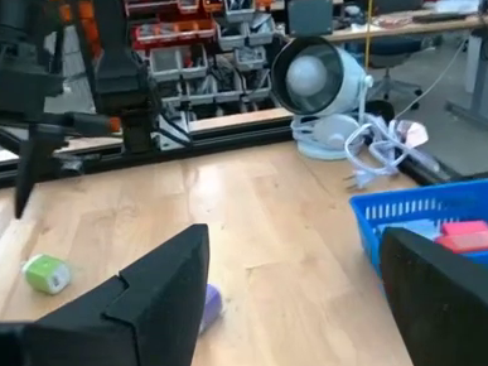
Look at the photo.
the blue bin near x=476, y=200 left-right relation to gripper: right
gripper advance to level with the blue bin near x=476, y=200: 0.292 m
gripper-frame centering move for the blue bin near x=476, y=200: 0.224 m to the right, 0.126 m down
